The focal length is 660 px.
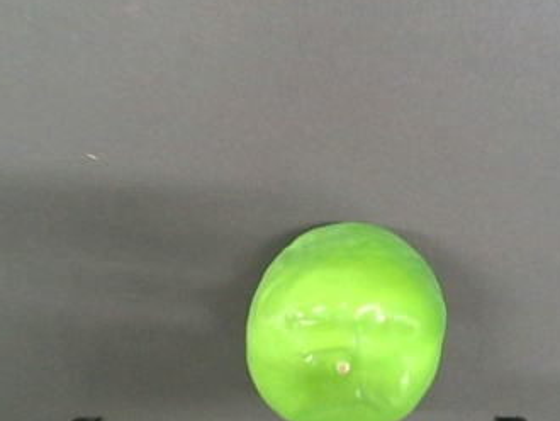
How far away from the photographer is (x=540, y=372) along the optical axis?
287 mm

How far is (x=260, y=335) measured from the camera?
0.238 metres

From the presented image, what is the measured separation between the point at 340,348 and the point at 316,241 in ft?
0.161

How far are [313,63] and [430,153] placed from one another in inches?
2.40

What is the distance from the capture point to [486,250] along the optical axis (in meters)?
0.277

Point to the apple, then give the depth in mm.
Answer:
[345,330], 226 mm

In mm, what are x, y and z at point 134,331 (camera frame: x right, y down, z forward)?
(-65, 55, 303)

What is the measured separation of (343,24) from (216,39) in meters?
0.052

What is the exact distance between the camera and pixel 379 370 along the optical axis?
228 millimetres

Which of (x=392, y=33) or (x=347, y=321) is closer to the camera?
(x=347, y=321)

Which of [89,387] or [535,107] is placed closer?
[535,107]

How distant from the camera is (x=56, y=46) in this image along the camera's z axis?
0.278 m

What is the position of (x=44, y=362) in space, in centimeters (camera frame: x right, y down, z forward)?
(-10.8, 7.0, 31.1)

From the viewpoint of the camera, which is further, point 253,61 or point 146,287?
point 146,287

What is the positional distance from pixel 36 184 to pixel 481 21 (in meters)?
0.199

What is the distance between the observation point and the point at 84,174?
11.36 inches

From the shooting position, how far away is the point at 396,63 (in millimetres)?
264

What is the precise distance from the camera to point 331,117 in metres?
0.272
